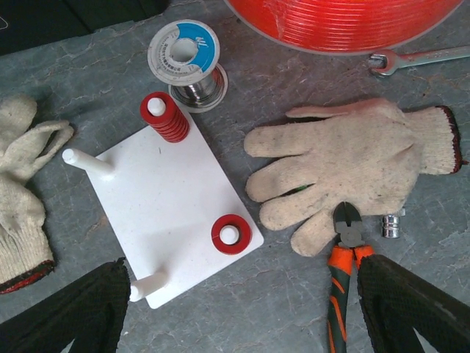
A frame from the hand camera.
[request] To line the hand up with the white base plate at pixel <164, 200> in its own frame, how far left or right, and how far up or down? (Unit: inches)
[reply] Shift 2.8 in to the left and 2.8 in down.
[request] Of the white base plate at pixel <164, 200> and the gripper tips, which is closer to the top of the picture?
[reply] The white base plate at pixel <164, 200> is closer to the top edge than the gripper tips.
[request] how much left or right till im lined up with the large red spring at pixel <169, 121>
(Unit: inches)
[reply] 2.2 in to the left, more or less.
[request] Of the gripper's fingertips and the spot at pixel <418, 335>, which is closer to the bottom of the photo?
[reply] The spot at pixel <418, 335> is nearer the bottom of the photo than the gripper's fingertips.
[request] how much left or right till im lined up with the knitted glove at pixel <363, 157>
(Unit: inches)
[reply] 4.3 in to the right, more or less.
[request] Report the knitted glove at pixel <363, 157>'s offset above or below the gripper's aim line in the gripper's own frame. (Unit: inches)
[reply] The up/down offset of the knitted glove at pixel <363, 157> from the tool axis, in gripper coordinates, is 1.0 in down.
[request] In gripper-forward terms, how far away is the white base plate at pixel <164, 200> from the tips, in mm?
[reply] 162 mm forward.
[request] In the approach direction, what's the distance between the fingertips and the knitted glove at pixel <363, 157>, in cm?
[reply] About 15.7 cm.
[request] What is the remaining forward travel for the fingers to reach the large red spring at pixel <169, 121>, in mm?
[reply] 160 mm forward.
